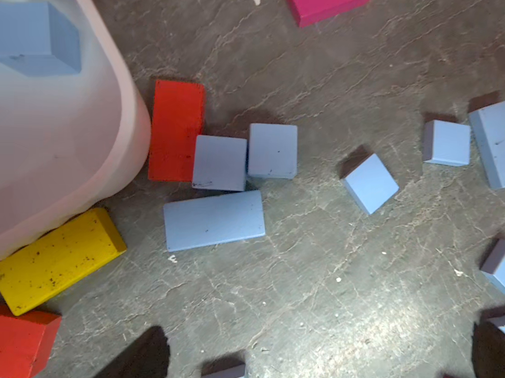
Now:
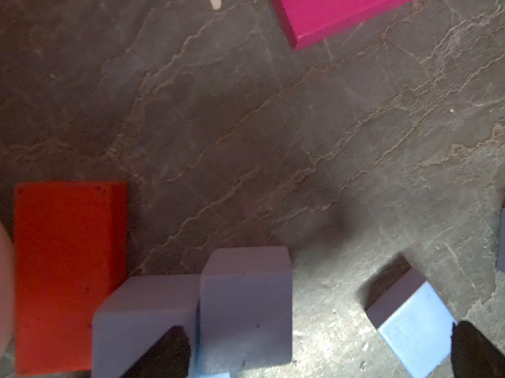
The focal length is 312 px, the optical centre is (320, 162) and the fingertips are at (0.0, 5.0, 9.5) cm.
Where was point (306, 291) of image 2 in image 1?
[304, 163]
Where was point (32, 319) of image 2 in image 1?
[159, 150]
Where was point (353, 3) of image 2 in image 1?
[331, 1]
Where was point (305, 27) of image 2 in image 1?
[305, 12]
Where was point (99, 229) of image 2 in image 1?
[195, 107]
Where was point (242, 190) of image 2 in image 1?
[268, 101]
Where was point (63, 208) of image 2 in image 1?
[178, 95]
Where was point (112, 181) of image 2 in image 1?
[200, 88]
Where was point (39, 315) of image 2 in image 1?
[162, 149]
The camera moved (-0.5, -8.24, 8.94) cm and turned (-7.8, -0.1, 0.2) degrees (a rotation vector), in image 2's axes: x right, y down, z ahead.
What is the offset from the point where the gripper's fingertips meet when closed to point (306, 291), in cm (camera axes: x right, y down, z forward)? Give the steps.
Match in image 1: (304, 163)
Lens distortion: small
Corrected for the turn = (304, 163) rotated by (7.8, 0.1, -0.2) degrees = (304, 120)
Shift in y = 120 - 291 = -171 px
Pixels from centre = 120 - 162 = -42 px
Depth = (focal length * move down - pixels from centre * move ahead) / shift = (312 * (-8.24) - (-42) * 8.94) / (-171) = (-2570.88 - (-375.48)) / (-171) = -2195.4 / (-171) = 12.8 cm
Right of the camera ≈ -0.6 cm
Down from the camera ≈ 5.0 cm
Offset = (right, down, depth) - fingertips = (-0.6, 5.0, 12.8) - (0.0, 5.0, 9.5) = (-0.6, 0.0, 3.3) cm
Between the fingers? no
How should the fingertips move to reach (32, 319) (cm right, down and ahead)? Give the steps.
Match in image 1: (159, 150)
Lens distortion: small
Corrected for the turn = (159, 150) rotated by (7.8, 0.1, -0.2) degrees = (157, 108)
Shift in y = 108 - 319 = -211 px
Pixels from centre = 108 - 162 = -54 px
Depth = (focal length * move down - pixels from centre * move ahead) / shift = (312 * (-8.24) - (-54) * 8.94) / (-211) = (-2570.88 - (-482.76)) / (-211) = -2088.12 / (-211) = 9.9 cm
Right of the camera ≈ -9.2 cm
Down from the camera ≈ 4.7 cm
Offset = (right, down, depth) - fingertips = (-9.2, 4.7, 9.9) - (0.0, 5.0, 9.5) = (-9.2, -0.3, 0.4) cm
Between the fingers? no
